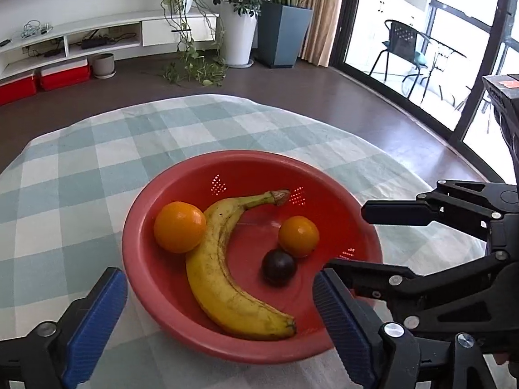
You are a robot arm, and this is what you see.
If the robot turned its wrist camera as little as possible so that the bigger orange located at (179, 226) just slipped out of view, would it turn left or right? Right.
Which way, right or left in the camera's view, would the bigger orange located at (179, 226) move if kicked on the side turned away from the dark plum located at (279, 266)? Right.
